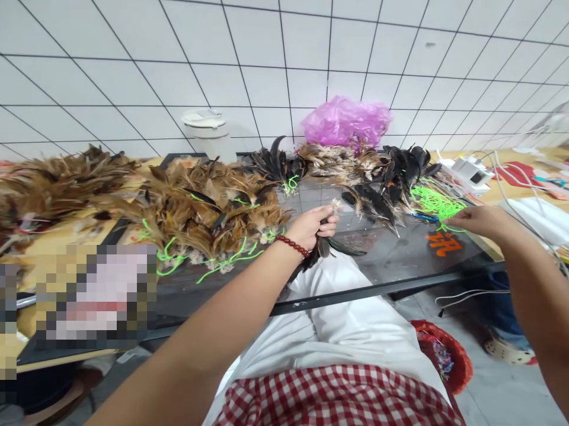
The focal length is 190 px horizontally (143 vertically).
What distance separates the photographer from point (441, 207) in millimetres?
375

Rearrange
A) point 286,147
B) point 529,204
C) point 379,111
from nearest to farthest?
point 529,204
point 379,111
point 286,147

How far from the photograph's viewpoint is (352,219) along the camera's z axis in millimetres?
1102

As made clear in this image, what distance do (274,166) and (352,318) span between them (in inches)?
19.21

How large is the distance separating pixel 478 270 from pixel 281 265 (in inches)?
13.82

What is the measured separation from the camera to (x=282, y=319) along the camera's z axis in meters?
0.44

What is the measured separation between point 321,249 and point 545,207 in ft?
1.78

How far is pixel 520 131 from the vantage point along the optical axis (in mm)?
539

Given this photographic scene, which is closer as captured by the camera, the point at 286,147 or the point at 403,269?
the point at 286,147

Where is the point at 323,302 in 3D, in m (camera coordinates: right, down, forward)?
(0.060, 0.180, 0.276)

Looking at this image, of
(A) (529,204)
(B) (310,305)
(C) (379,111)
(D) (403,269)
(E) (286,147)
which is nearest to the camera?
(B) (310,305)

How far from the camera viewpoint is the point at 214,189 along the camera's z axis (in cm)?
43.6

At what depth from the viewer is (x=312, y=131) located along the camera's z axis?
49.7cm

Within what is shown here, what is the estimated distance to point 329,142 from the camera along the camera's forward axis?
1.618 feet

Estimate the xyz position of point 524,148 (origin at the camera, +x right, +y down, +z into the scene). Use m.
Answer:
(1.054, -0.384, 0.601)

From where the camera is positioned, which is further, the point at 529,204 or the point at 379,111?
the point at 379,111

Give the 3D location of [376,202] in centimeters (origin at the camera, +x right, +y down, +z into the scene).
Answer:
(21.1, -3.2, 39.8)

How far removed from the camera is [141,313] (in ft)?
1.24

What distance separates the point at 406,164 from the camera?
49.0 centimetres

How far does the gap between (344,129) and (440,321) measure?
127.5 cm

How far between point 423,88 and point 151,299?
905mm

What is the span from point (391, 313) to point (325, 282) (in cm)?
16.4
